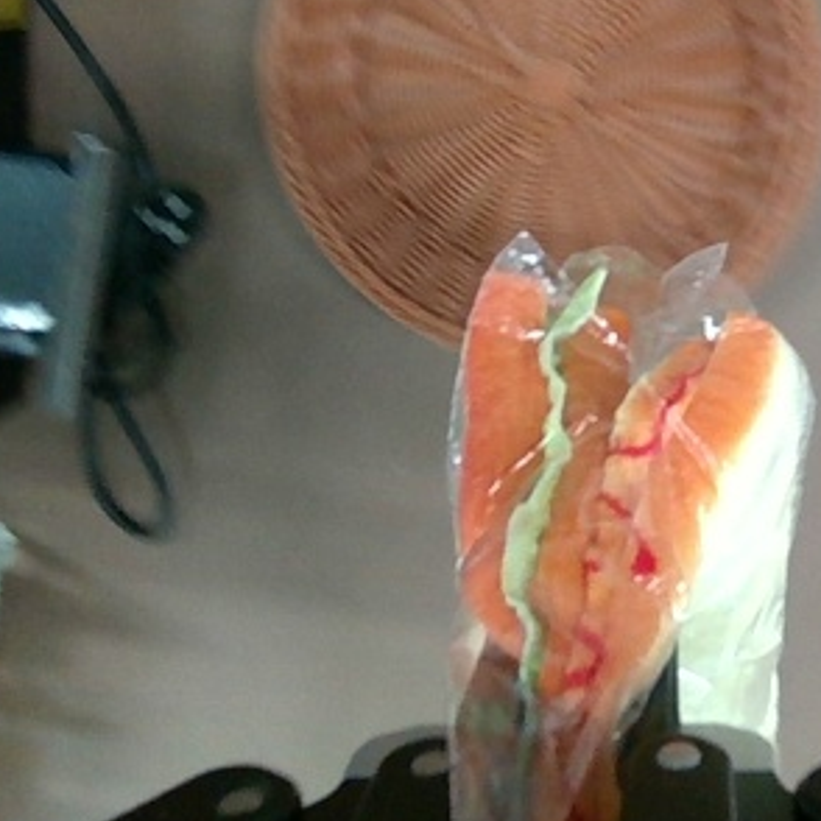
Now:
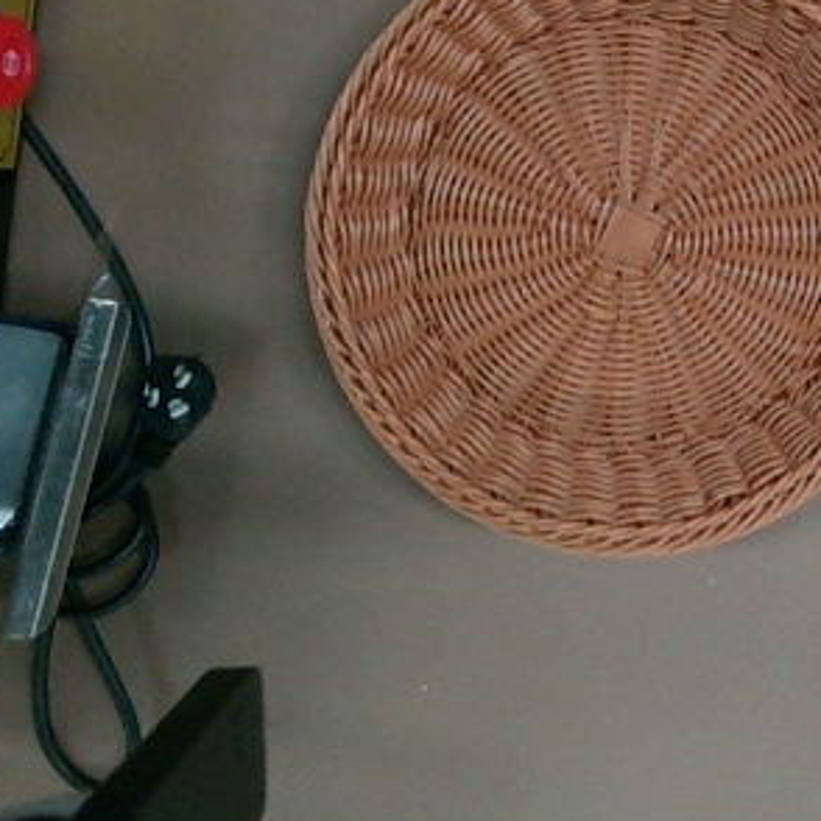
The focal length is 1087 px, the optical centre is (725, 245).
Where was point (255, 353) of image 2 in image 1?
[238, 183]
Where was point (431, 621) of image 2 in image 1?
[398, 413]
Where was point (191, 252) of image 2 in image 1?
[178, 96]
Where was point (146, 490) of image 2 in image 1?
[158, 298]
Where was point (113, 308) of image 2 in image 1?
[98, 150]
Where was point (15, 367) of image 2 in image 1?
[32, 195]
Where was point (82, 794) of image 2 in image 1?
[132, 537]
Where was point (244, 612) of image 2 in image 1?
[245, 400]
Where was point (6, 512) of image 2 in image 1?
[39, 313]
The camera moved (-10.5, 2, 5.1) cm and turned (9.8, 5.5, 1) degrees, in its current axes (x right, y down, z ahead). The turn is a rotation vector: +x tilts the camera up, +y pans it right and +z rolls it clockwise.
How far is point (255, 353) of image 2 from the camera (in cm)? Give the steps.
In image 1: (238, 183)
Lens distortion: small
Without the rotation = (238, 183) rotated by (-9.8, -5.5, -1) degrees = (104, 381)
Shift in x = 104 - 255 = -151 px
Pixels from centre = 104 - 725 = -621 px
Depth = (focal length · move right - pixels from centre · move ahead) / shift = (1087 · (-10.5) - (-621) · 5.1) / (-151) = (-11413.5 - (-3167.1)) / (-151) = -8246.4 / (-151) = 54.6 cm
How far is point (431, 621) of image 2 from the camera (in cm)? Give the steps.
In image 1: (398, 413)
Lens distortion: small
Without the rotation = (398, 413) rotated by (-9.8, -5.5, -1) degrees = (268, 628)
Shift in x = 268 - 431 = -163 px
Pixels from centre = 268 - 725 = -457 px
Depth = (focal length · move right - pixels from centre · move ahead) / shift = (1087 · (-10.5) - (-457) · 5.1) / (-163) = (-11413.5 - (-2330.7)) / (-163) = -9082.8 / (-163) = 55.7 cm
